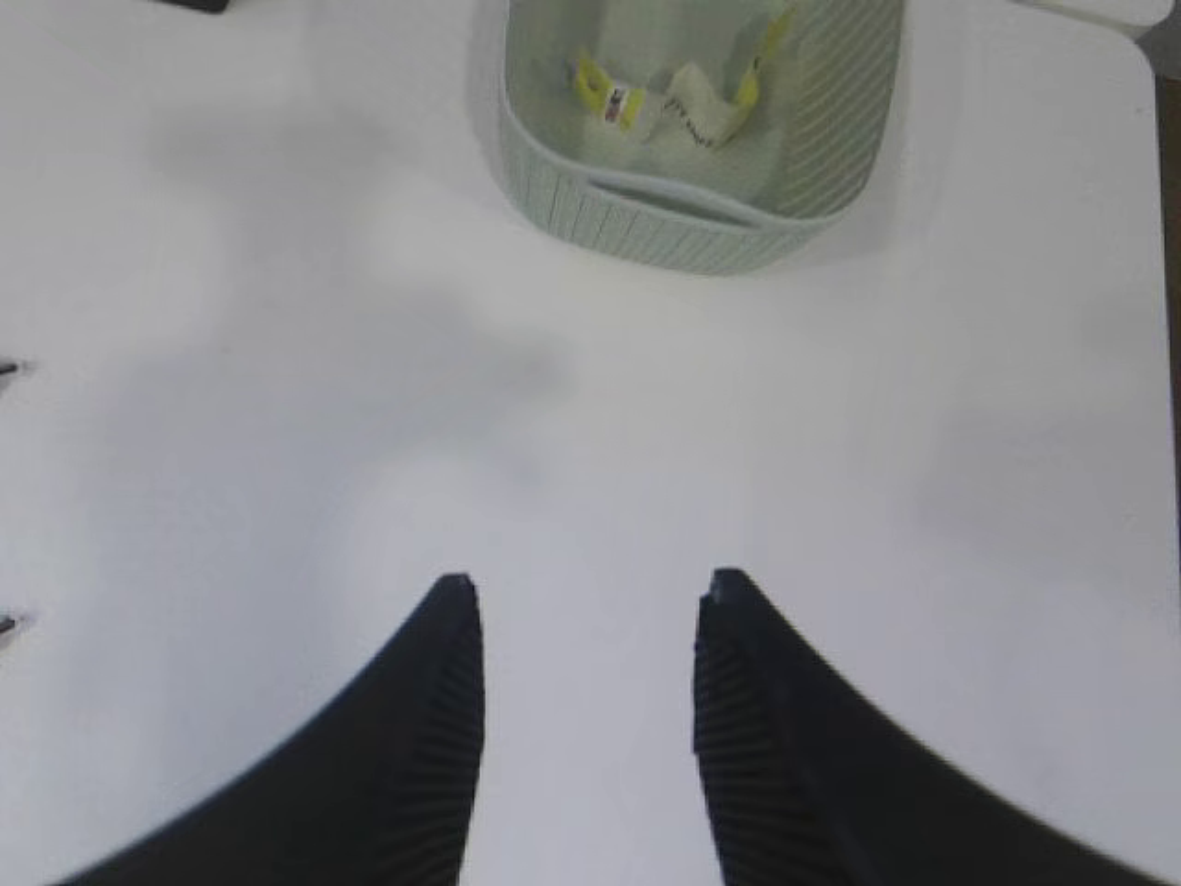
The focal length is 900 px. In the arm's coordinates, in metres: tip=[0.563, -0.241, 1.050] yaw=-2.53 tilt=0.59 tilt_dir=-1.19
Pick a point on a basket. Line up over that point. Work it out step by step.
Basket: at (667, 202)
Going straight down, the gripper lands at: (478, 562)
Offset right in the picture ≈ 0.066 m
Offset up in the picture ≈ 0.136 m
Picture right, in the arm's axes = (cos(yaw), sin(yaw)) = (cos(-2.53), sin(-2.53)) = (-0.819, -0.574)
Picture up, in the arm's axes = (-sin(yaw), cos(yaw)) = (0.574, -0.819)
Move = offset right × picture right + offset up × picture up = 0.066 × (-0.819, -0.574) + 0.136 × (0.574, -0.819) = (0.024, -0.149) m
Target = tip + move = (0.563, -0.241) + (0.024, -0.149) = (0.587, -0.390) m
Length of the move = √(0.024² + (-0.149)²) = 0.151 m
Lined up before the move (within 0.02 m)? 0.151 ≥ 0.02, so no
